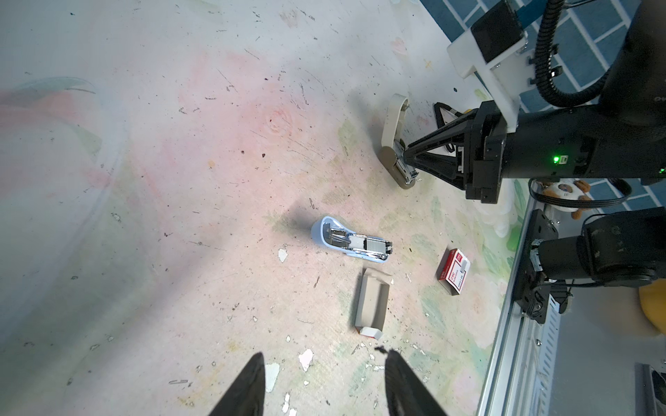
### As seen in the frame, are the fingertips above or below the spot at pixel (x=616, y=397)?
Above.

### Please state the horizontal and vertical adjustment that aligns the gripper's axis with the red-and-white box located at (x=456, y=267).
Right 7.1 inches, then down 3.9 inches.

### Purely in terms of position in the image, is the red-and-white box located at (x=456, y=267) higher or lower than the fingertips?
Higher.

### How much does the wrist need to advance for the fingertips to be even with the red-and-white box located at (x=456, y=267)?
7.7 inches.

